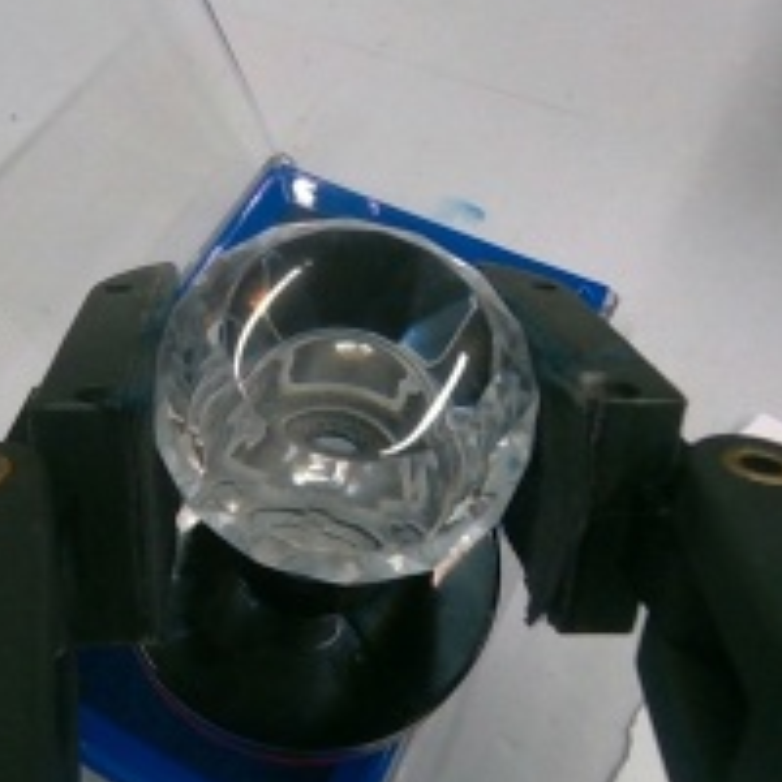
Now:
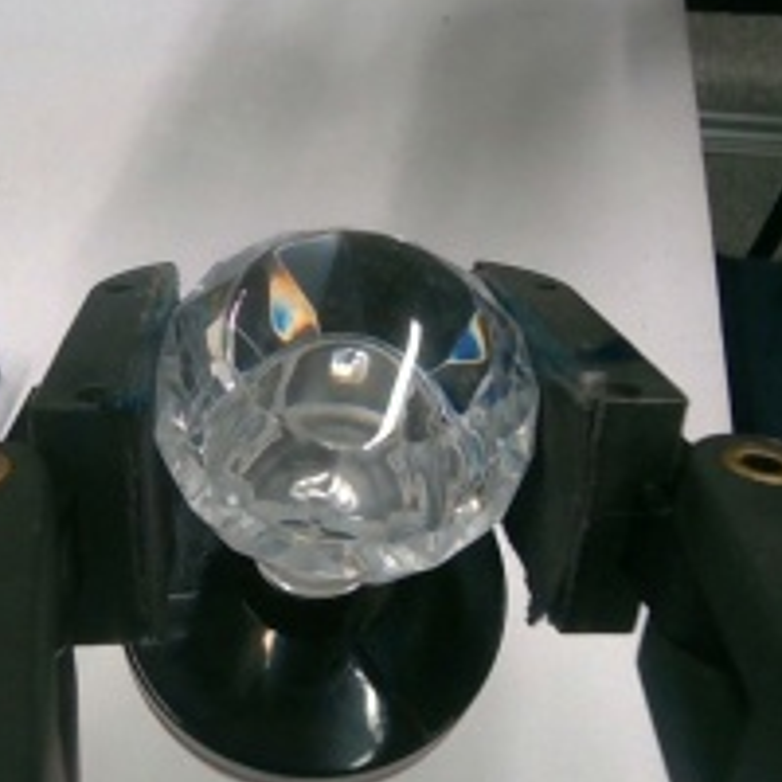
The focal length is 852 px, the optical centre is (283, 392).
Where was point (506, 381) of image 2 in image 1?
moved
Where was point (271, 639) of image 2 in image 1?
moved
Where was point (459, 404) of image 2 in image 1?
moved
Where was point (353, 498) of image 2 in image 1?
moved
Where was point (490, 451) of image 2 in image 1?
moved
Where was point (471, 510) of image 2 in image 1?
moved
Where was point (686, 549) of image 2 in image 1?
on the gripper
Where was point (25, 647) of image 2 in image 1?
on the gripper
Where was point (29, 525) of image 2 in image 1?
on the gripper
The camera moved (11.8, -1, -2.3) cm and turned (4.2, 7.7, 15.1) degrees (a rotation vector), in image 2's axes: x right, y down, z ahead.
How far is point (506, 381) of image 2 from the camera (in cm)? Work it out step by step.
Match in image 1: it moved, so can't triangulate
Depth by eye ≈ 8.9 cm
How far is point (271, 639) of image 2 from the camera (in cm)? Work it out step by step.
Match in image 1: it moved, so can't triangulate
Depth by eye ≈ 10.0 cm
